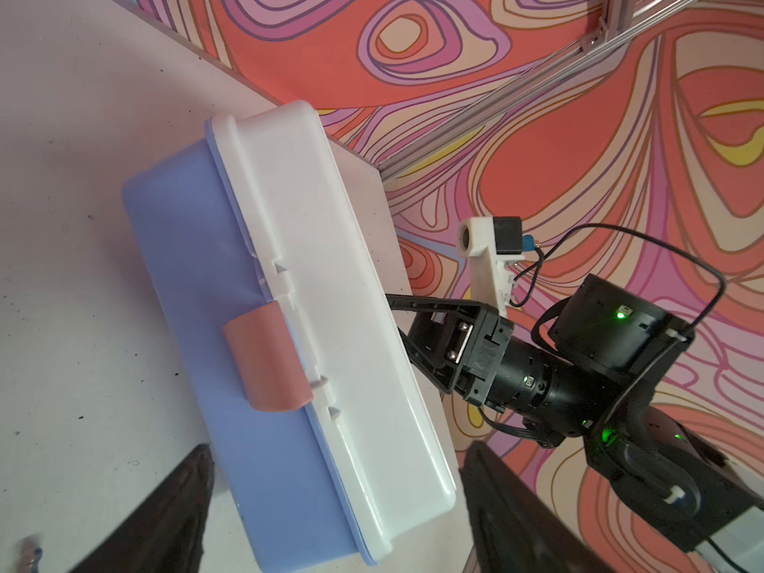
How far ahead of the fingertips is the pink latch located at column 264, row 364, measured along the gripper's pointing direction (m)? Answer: About 0.064 meters, forward only.
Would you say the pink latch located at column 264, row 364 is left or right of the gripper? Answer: For the pink latch located at column 264, row 364, it's left.
